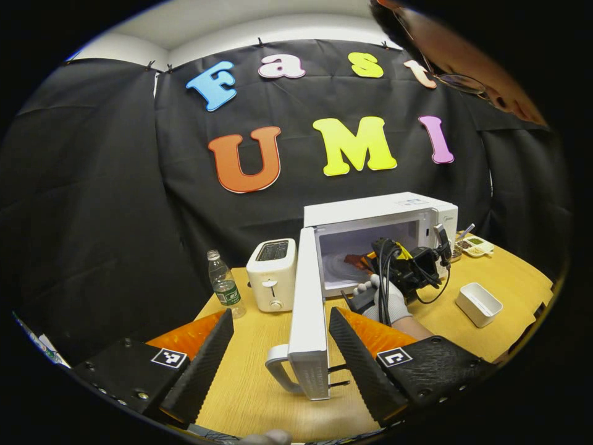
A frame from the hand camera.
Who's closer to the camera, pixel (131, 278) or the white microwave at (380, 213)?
The white microwave at (380, 213).
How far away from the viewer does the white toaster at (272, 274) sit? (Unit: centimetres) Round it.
42 centimetres.
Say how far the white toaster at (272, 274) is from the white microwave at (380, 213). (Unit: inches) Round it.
11 inches.
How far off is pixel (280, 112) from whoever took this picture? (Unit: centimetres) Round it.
71 centimetres.
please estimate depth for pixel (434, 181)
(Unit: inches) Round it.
30 inches.
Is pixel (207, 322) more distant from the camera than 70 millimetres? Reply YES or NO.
YES.
